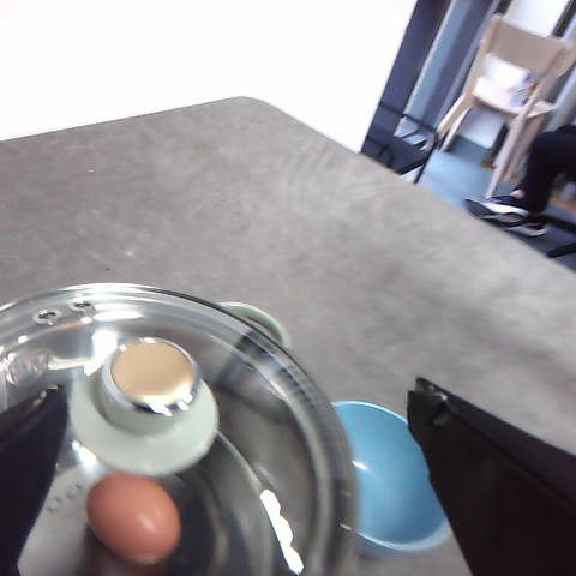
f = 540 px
To drag the lid away from the brown egg at <132, 515>, should I pull it leftward in the picture?
no
Imagine showing someone this image flipped left-to-right; which object would they see farther right, the brown egg at <132, 515> or the lid?
the brown egg
A crop window starts centred on the image; to bring it closer to the bowl at <402, 521>, should it slide right or left?
right
Which edge of the photo, right or left, is the bowl at <402, 521> nearer to?
right
